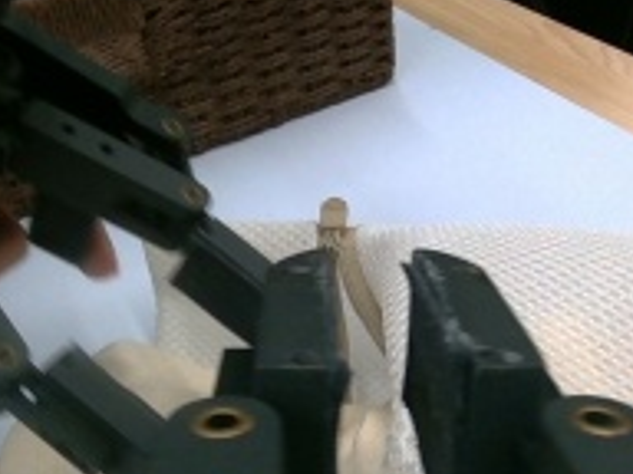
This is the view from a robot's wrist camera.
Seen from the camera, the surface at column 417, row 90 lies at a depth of 460 mm.
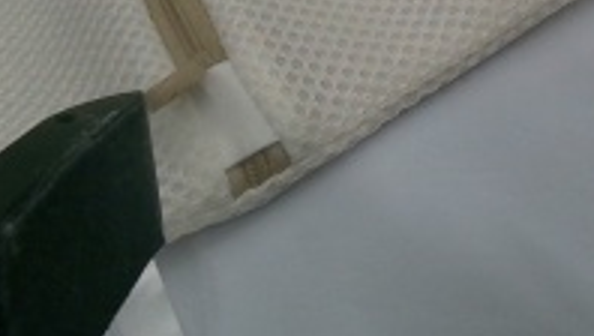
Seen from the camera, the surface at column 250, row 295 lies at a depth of 143 mm.
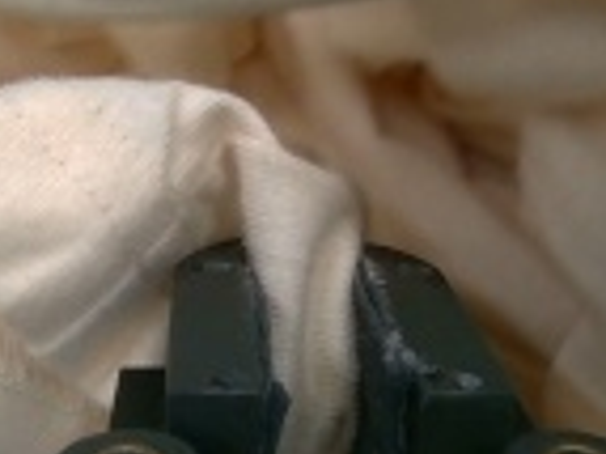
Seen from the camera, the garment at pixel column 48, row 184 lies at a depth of 99 mm.
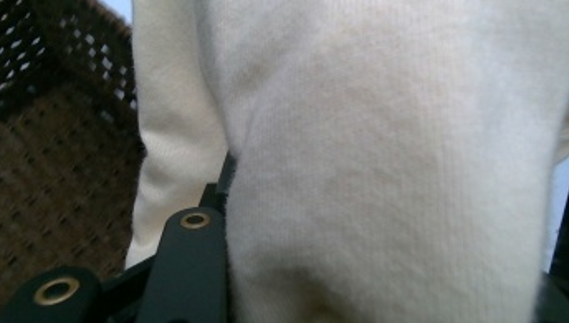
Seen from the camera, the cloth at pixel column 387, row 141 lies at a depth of 61 mm.
